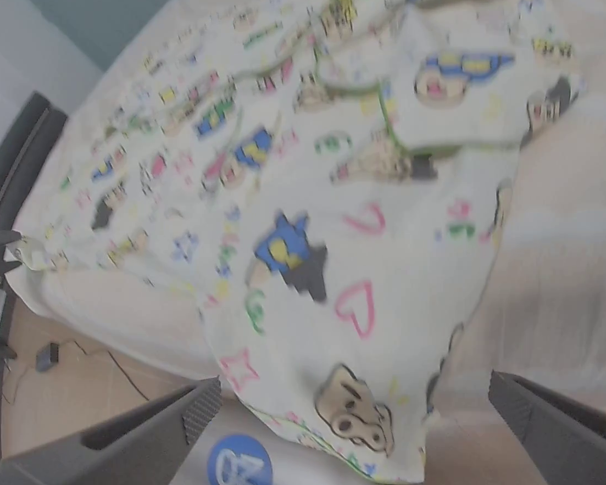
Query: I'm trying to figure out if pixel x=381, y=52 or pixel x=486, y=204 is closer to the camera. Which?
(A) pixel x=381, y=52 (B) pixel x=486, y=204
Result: B
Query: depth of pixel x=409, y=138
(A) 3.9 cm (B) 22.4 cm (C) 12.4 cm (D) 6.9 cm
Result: C
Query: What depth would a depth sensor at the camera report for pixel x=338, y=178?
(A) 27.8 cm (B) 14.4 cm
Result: B
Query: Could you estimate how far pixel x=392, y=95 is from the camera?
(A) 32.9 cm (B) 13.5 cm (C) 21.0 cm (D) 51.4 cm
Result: B
